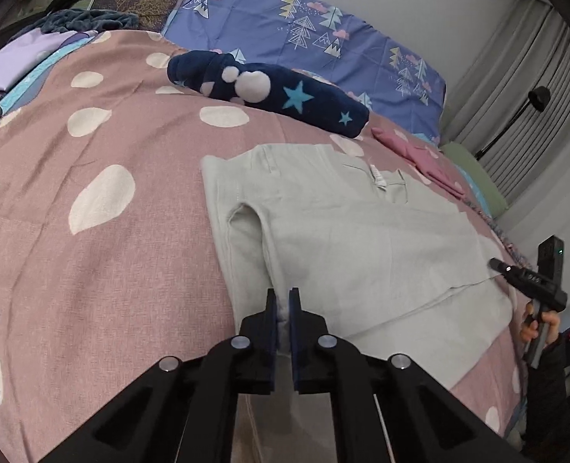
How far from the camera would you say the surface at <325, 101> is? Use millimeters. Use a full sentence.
The surface at <325, 101> appears at a camera distance of 371 mm.

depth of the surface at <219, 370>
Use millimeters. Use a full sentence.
The surface at <219, 370> appears at a camera distance of 62 mm.

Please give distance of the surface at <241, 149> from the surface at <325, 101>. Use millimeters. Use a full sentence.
The real-world distance between the surface at <241, 149> and the surface at <325, 101> is approximately 225 mm.

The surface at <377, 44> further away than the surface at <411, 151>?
Yes

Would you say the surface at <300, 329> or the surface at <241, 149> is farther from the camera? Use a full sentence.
Looking at the surface at <300, 329> and the surface at <241, 149>, the one further back is the surface at <241, 149>.

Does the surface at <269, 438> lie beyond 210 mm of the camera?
No

